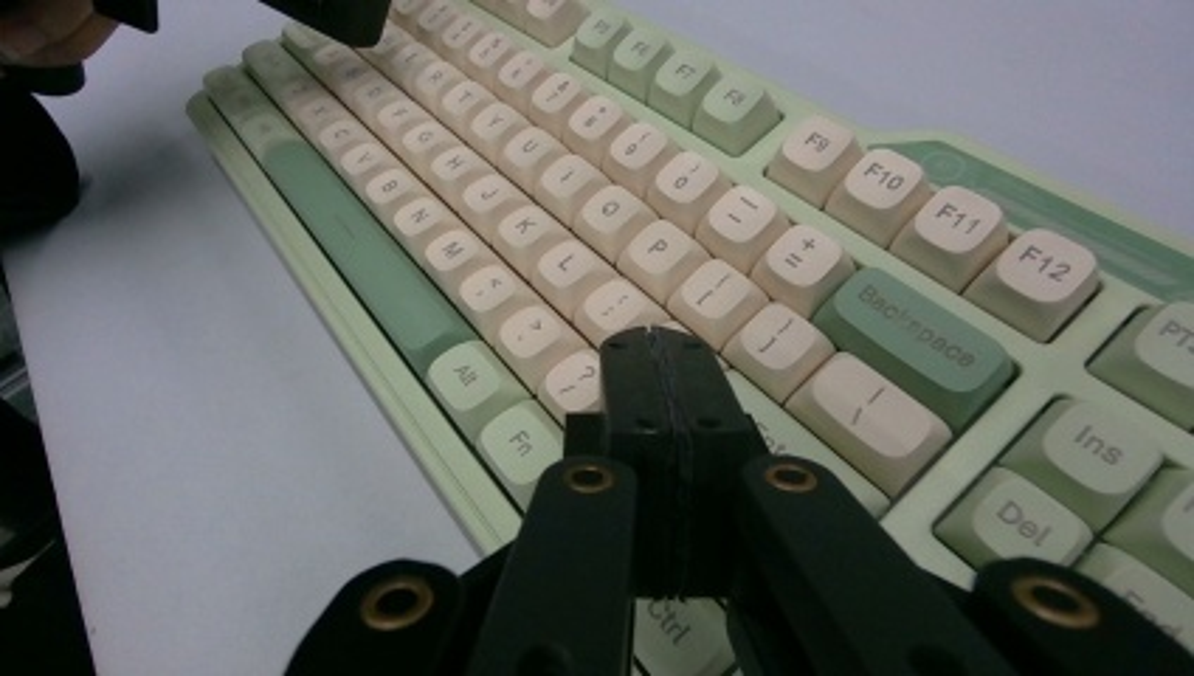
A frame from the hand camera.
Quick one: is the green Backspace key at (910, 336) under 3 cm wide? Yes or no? Yes.
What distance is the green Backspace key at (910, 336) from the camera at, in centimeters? 12.3 cm.
